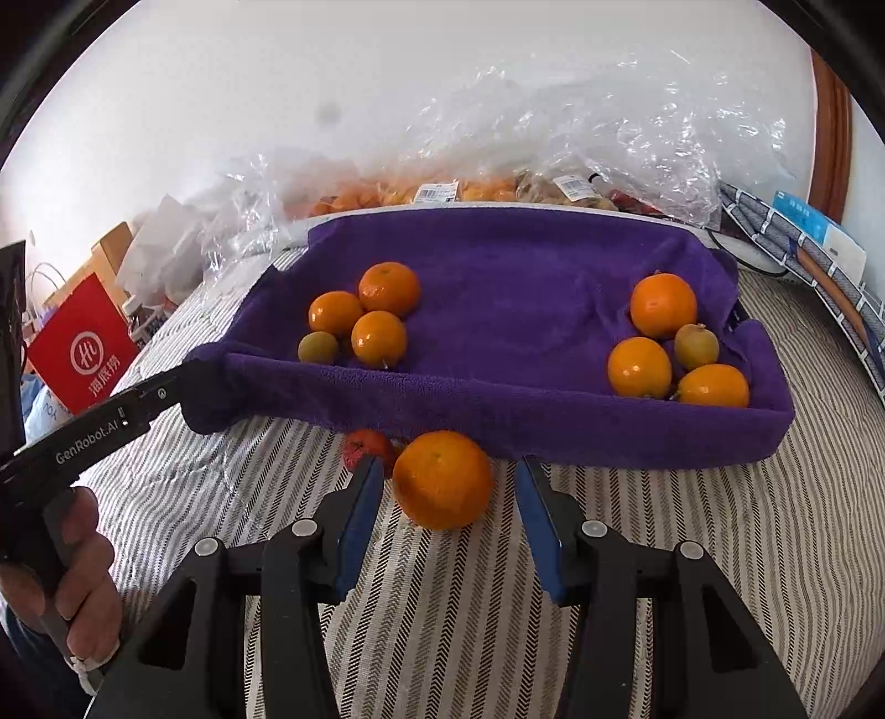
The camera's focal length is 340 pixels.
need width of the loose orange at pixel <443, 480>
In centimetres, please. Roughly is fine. Approximately 4 cm
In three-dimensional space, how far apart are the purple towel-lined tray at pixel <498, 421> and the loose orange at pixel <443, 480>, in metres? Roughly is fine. Approximately 0.03 m
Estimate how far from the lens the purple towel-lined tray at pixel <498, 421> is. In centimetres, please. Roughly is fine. Approximately 14 cm
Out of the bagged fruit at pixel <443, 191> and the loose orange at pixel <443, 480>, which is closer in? The loose orange
